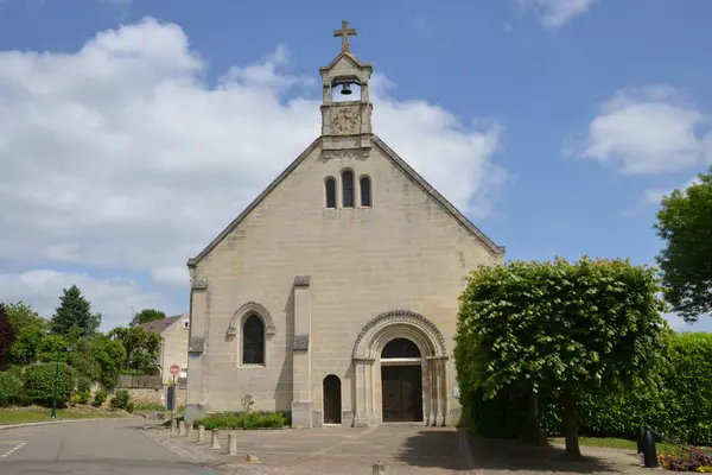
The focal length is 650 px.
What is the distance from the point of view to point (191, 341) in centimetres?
2855

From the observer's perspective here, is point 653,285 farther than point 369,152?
No

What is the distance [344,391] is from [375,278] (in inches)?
197

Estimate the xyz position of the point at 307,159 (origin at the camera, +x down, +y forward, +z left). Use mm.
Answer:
(-3605, 30047, 2229)

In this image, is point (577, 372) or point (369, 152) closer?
point (577, 372)

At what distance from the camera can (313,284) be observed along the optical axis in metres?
28.7

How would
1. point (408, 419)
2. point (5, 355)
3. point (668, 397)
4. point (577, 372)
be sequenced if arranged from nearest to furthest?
point (577, 372), point (668, 397), point (408, 419), point (5, 355)

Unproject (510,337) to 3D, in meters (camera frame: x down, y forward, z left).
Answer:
(2.42, 15.66, -3.74)

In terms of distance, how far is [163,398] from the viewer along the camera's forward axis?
59.7 metres

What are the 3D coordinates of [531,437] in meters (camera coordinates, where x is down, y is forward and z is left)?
(6.37, 20.64, -5.58)

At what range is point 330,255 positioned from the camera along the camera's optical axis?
28922 mm

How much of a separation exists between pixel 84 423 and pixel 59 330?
39.9 meters

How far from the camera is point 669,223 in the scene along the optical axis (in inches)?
1417

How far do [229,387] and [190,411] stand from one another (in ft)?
6.35

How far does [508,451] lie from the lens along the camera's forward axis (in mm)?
18484

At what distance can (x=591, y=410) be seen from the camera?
21.7 m

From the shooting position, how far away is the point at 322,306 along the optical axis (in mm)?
28469

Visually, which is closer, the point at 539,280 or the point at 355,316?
the point at 539,280

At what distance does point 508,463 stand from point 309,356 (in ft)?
42.6

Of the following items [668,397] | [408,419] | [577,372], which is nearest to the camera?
[577,372]

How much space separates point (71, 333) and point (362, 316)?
4833 cm

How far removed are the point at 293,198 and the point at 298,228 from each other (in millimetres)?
1425

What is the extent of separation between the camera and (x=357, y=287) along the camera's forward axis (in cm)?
2845
